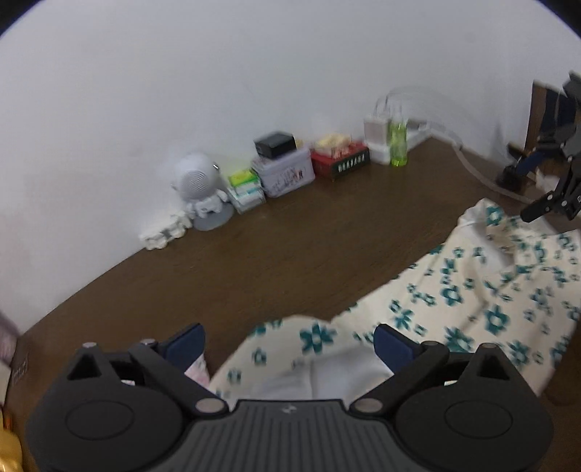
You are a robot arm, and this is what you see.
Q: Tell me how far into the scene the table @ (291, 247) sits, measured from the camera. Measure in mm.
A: 359 millimeters
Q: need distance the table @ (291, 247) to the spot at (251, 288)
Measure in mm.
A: 78 millimeters
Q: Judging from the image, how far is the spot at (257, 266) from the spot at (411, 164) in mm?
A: 327 millimeters
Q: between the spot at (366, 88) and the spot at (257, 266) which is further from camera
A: the spot at (366, 88)
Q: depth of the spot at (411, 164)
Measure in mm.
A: 436 millimeters
